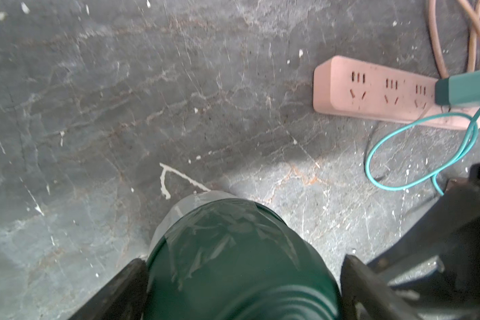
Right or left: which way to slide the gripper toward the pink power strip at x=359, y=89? Right.
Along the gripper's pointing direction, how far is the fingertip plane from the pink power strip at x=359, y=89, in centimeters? 13.8cm.
